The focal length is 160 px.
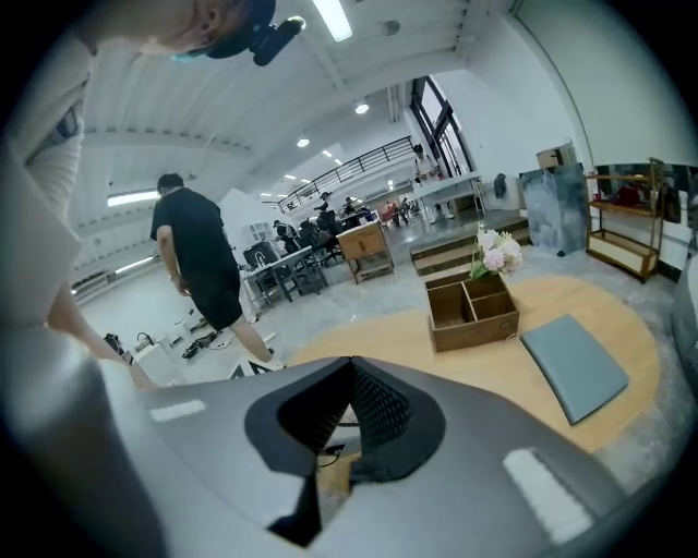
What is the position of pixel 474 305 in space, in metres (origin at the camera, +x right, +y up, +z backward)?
(0.278, -0.065, -0.316)

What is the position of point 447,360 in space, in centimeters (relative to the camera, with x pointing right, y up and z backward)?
(20.5, -17.6, -29.8)

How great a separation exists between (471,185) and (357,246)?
2.287 meters

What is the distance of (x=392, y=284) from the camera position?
185.1 centimetres

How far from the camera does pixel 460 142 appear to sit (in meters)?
2.630

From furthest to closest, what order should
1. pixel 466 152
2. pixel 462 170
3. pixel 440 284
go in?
1. pixel 462 170
2. pixel 466 152
3. pixel 440 284

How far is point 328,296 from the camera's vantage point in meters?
2.275

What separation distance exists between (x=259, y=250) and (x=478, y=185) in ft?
14.017

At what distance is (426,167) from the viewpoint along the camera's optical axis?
2519mm

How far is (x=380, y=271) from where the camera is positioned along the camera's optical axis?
243.9 centimetres

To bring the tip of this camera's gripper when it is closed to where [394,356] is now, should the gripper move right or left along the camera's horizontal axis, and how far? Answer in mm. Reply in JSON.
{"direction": "right", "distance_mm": 113}

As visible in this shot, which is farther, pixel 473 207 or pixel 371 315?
pixel 473 207

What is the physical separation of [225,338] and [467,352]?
10.432ft

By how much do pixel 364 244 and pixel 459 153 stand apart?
3.593 m

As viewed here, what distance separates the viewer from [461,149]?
2.699 m

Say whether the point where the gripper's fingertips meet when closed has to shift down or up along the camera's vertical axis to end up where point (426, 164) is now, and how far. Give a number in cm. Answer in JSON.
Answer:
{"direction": "up", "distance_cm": 210.9}

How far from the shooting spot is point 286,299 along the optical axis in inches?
119.41

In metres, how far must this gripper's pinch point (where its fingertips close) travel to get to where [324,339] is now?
0.496

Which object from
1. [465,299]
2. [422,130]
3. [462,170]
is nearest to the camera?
[465,299]

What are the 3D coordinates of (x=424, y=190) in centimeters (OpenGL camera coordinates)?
(118.3, 138.8, -233.1)

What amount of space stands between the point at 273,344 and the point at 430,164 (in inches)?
144.95

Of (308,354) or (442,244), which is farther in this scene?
(442,244)

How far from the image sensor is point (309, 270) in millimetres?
2684

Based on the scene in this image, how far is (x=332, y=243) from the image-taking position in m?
3.136

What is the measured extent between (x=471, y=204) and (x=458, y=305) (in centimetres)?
362.4

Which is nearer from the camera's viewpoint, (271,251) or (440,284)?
(440,284)

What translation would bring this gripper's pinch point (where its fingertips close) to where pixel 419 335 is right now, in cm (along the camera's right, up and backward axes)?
(18.8, -10.1, -29.7)
